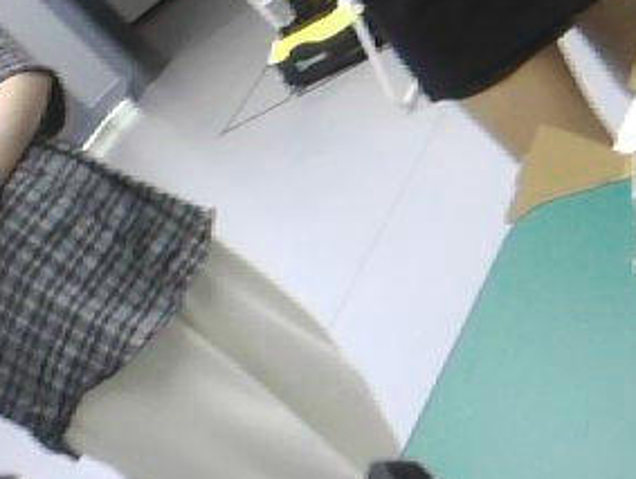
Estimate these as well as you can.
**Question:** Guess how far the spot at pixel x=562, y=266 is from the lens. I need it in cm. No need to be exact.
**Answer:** 78

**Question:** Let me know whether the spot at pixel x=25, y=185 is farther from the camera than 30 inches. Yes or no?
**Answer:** Yes.

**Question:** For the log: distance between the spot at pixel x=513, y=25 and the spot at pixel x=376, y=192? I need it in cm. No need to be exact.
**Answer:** 173

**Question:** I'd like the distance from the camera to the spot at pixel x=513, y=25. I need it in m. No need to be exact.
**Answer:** 1.14

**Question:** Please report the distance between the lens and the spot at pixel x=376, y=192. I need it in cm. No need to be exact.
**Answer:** 287

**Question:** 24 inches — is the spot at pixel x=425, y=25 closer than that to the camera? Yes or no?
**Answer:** No.

